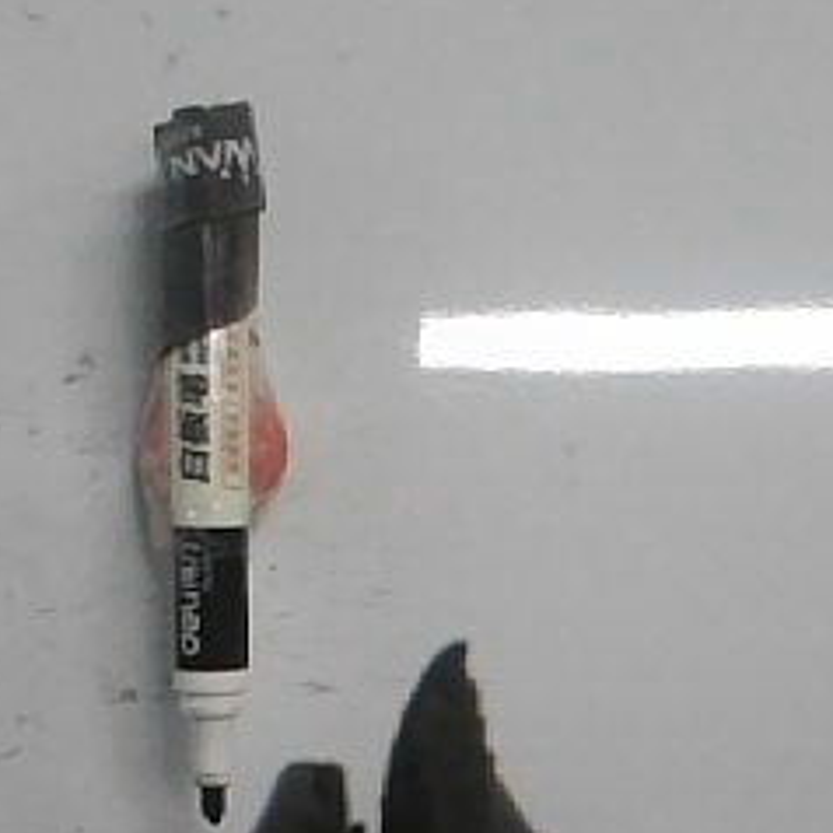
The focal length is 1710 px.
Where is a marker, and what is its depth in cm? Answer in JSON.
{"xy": [208, 414], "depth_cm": 32.2}
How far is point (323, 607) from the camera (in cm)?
35.1
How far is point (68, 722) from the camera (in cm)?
34.9
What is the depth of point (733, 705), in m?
0.355
